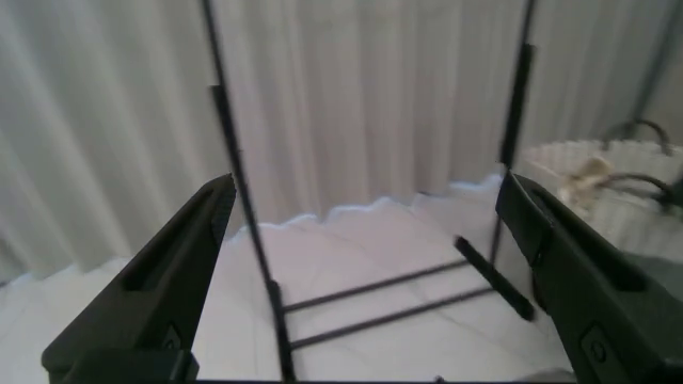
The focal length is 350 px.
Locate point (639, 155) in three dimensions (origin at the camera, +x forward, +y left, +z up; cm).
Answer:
(96.3, -83.8, 10.8)

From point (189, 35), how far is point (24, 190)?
78.5cm

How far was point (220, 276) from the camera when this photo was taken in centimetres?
129.2

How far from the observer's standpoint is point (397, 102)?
4.623 feet

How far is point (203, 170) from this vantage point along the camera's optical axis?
4.372 ft

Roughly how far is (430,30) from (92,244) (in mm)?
1542

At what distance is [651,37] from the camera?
155.9 centimetres

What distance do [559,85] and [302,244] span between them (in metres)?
1.343

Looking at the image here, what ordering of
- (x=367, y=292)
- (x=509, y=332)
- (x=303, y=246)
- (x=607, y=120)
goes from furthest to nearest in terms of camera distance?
(x=607, y=120) > (x=303, y=246) > (x=367, y=292) > (x=509, y=332)

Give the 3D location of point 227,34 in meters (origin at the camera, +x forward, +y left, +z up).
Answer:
(1.154, 0.376, 0.533)

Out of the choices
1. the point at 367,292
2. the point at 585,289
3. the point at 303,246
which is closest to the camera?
the point at 585,289

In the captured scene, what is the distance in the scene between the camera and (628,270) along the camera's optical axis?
0.467ft

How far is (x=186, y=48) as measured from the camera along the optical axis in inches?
44.84

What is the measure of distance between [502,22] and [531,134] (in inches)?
22.18

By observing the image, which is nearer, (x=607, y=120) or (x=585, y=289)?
(x=585, y=289)

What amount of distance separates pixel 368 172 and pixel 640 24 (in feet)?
4.462

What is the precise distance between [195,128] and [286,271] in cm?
62.2

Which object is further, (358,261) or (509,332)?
(358,261)

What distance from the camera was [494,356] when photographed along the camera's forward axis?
0.948 meters

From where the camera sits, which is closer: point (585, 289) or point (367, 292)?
point (585, 289)

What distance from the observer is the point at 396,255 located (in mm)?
1336

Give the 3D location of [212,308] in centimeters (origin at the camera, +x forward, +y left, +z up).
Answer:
(116.3, 42.8, -38.8)

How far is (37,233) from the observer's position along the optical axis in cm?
127.0
